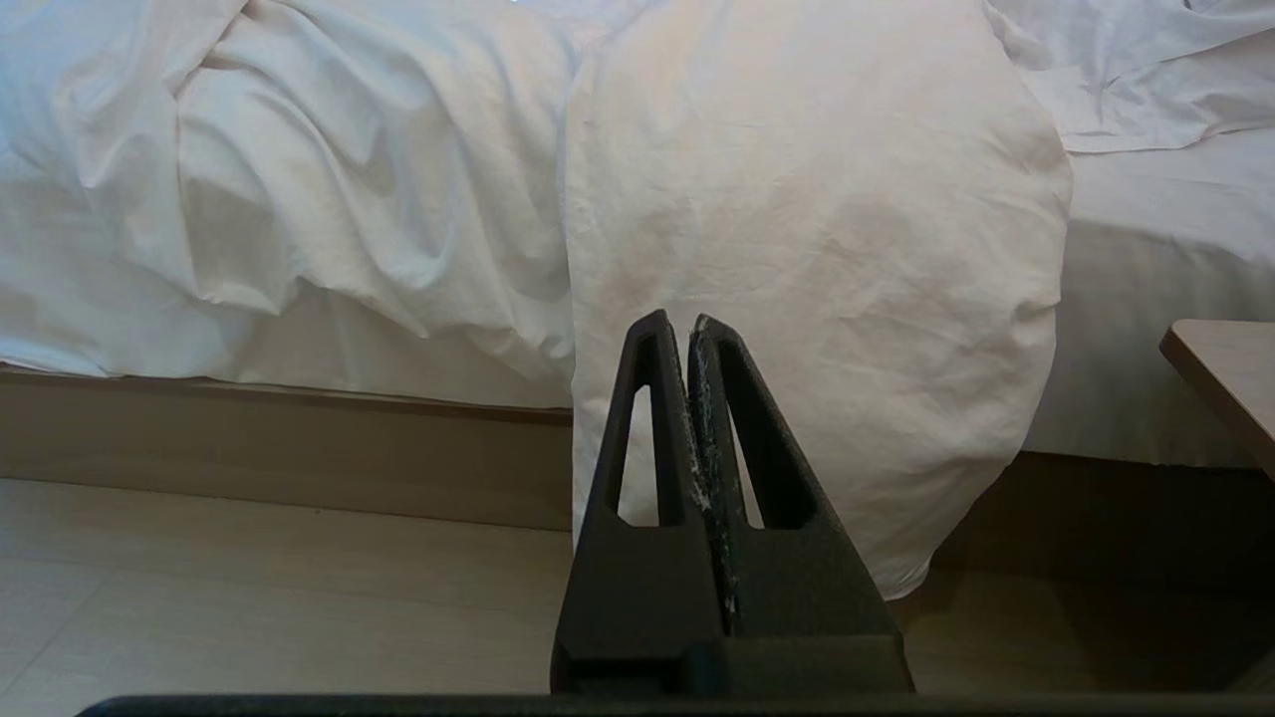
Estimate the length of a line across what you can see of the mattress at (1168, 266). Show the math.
Real size ≈ 28.6 cm
Opposite edges: (1137, 461), (1188, 146)
Size in pixels = √((1188 - 1137)² + (461 - 146)²) = 319 px
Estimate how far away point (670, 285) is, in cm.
41.3
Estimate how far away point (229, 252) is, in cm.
51.6
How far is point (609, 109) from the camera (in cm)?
42.3
